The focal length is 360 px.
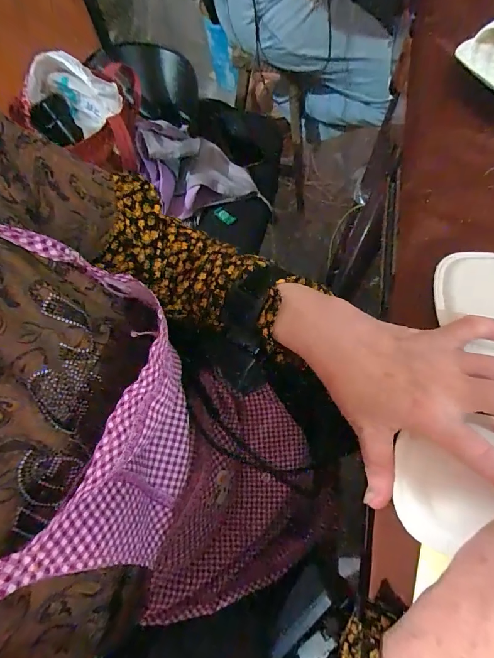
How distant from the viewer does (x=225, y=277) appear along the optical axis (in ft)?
0.99

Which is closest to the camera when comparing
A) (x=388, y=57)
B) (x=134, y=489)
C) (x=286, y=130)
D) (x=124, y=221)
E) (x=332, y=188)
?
(x=134, y=489)

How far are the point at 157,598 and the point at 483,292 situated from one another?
413mm

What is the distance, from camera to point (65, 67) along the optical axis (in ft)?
1.94

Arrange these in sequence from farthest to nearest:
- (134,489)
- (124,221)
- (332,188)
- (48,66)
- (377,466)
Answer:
(332,188), (48,66), (124,221), (134,489), (377,466)

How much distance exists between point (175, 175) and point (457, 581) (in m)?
0.72

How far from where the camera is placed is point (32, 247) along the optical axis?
0.20m

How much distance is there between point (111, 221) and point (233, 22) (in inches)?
30.60

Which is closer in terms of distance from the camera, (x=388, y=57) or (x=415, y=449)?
(x=415, y=449)

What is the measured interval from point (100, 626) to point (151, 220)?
30.8 cm

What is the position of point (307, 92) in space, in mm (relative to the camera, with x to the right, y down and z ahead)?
(156, -607, 922)

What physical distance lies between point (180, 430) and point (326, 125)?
101.6cm

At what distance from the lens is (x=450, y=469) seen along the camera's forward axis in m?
0.23

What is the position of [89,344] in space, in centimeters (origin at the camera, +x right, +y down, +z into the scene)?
(-10.5, 1.0, 23.9)

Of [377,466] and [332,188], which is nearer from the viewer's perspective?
[377,466]

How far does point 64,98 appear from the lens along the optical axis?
63.2 centimetres

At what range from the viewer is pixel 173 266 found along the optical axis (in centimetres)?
33.1

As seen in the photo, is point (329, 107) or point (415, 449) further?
point (329, 107)

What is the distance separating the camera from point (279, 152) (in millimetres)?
1194

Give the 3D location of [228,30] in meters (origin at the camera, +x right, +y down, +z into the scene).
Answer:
(-0.043, -0.690, 0.830)

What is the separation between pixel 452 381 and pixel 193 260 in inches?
8.80

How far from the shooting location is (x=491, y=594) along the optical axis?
6.82 inches

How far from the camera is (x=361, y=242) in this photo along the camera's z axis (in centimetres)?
85.3
